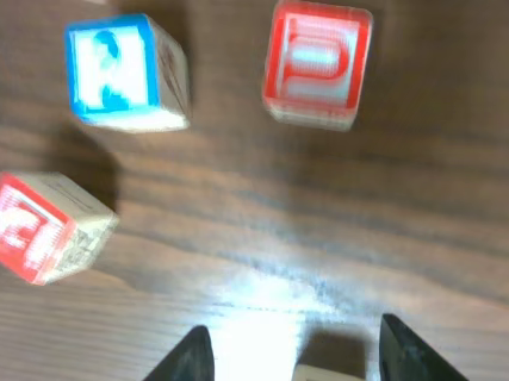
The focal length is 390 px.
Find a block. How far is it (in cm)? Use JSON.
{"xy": [43, 225], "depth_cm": 13.3}
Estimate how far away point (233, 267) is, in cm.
15.8
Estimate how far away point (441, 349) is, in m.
0.15
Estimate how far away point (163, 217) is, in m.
0.16
